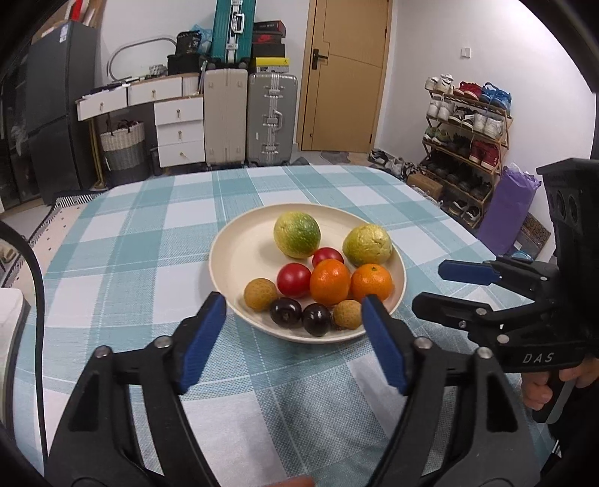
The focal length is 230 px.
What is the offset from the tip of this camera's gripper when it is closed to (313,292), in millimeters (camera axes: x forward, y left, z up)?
(53, -17, -12)

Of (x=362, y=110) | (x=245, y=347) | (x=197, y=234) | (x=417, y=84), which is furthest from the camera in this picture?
(x=362, y=110)

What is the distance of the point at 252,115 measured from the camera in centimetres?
140.5

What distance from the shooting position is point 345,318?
16.8 cm

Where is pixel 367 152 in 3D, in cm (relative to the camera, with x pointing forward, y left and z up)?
(245.0, -85.9, 94.9)

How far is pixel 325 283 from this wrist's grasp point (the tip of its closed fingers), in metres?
0.055

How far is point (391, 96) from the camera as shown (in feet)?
6.497

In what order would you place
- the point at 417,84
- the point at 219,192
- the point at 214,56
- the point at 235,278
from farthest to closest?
1. the point at 417,84
2. the point at 214,56
3. the point at 219,192
4. the point at 235,278

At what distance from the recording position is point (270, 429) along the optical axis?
111 mm

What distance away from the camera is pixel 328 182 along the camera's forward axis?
44.3cm

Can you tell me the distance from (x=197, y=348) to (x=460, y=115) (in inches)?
71.03

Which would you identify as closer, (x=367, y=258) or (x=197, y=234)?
(x=367, y=258)

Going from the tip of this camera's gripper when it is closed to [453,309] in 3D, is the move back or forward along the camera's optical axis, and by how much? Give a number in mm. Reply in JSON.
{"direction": "back", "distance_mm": 18}

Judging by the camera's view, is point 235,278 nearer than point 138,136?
Yes

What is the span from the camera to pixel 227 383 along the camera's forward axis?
0.137 m

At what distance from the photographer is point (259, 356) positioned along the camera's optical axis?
159mm

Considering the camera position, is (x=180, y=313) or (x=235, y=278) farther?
(x=235, y=278)

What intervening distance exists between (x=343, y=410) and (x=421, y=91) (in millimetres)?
2369

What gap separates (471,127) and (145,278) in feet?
5.600

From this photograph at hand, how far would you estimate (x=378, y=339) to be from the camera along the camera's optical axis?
3.29 inches

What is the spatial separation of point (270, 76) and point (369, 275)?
1548 millimetres

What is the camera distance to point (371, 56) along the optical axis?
173.8 centimetres

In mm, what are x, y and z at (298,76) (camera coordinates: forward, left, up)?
(1734, -43, 1438)

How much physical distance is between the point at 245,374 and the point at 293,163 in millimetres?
1641

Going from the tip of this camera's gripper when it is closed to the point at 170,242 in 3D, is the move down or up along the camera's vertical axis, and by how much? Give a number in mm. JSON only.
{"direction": "up", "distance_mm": 25}

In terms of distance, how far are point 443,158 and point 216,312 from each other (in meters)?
1.939

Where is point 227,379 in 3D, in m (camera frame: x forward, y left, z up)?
(0.139, 0.048, -0.106)
